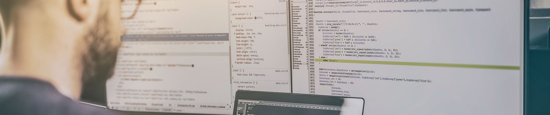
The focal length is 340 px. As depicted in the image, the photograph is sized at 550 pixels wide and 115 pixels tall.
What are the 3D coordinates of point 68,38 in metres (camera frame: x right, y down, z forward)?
(-0.78, -0.07, 1.29)

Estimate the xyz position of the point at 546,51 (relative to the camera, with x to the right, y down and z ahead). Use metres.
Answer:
(0.71, -0.02, 0.89)

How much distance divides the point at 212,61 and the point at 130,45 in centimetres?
32

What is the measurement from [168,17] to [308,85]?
1.80 ft

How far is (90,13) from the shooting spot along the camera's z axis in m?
1.26

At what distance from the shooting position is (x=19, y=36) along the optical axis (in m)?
1.36

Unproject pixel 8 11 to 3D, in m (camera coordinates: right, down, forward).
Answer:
(-1.07, -0.19, 1.37)

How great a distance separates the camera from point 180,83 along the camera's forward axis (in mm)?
1229

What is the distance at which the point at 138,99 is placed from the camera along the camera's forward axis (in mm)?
1276

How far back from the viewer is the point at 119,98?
1.29 metres

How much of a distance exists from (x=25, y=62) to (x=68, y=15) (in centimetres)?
30

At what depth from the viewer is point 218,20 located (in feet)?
3.79

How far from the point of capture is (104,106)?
4.28 ft

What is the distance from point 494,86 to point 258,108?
0.65m

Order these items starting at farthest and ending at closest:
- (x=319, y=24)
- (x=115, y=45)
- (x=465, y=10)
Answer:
(x=115, y=45)
(x=319, y=24)
(x=465, y=10)

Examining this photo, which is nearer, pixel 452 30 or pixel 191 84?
pixel 452 30

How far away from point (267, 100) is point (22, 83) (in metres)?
1.08

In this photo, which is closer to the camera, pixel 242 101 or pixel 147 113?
pixel 242 101

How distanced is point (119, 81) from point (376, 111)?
0.93 metres

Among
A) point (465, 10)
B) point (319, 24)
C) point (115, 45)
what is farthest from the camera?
point (115, 45)

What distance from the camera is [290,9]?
107 centimetres

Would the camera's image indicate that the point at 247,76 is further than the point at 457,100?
Yes

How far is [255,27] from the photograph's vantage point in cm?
112
